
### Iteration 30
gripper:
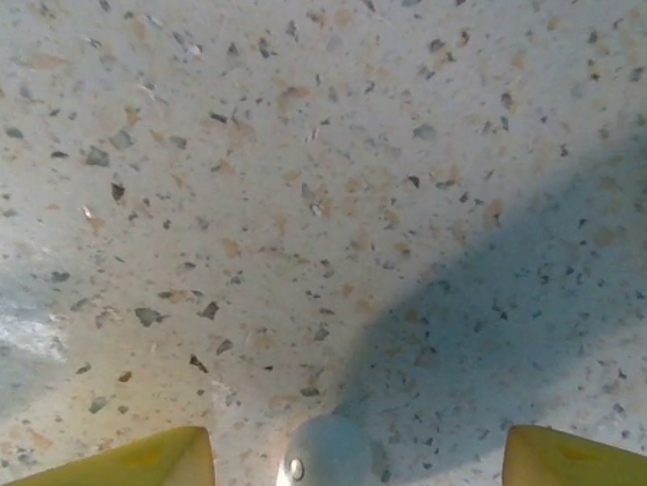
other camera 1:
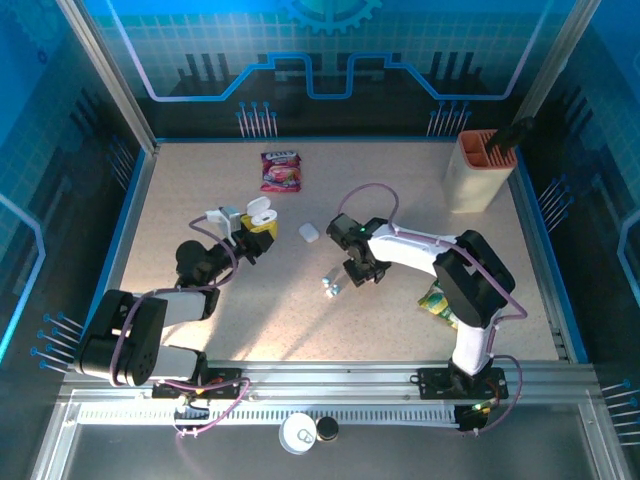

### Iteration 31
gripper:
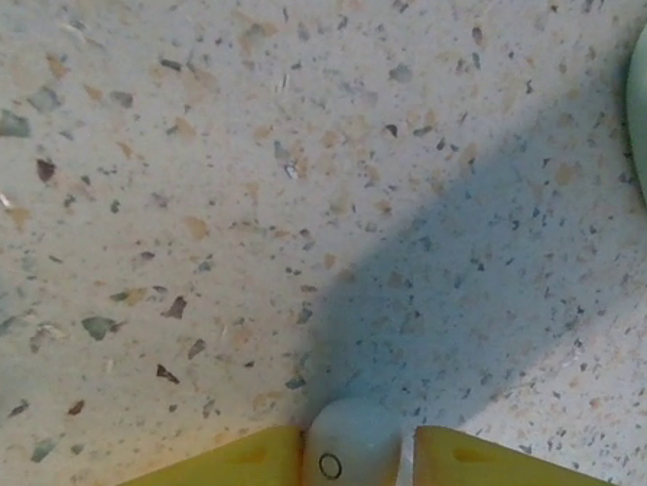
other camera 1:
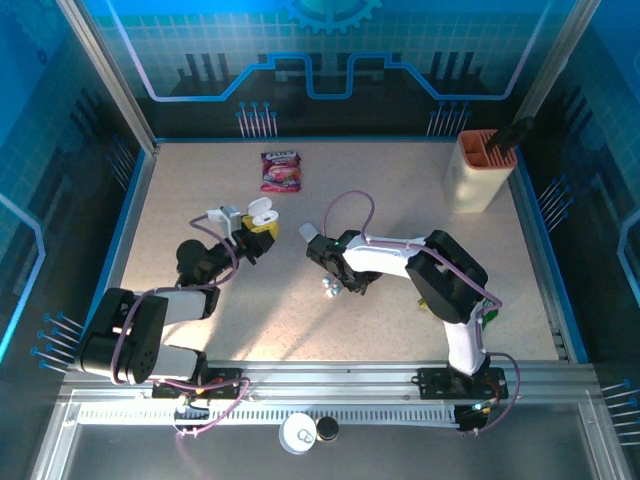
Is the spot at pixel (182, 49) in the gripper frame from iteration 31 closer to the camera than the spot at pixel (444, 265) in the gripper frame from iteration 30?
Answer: Yes
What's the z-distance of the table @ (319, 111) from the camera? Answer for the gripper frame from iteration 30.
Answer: 8.8 centimetres
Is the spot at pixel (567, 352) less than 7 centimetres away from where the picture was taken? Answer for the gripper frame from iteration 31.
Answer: No
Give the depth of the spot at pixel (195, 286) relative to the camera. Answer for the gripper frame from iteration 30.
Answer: 9.4 centimetres
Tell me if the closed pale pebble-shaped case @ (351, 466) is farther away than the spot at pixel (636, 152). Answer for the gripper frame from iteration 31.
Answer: No
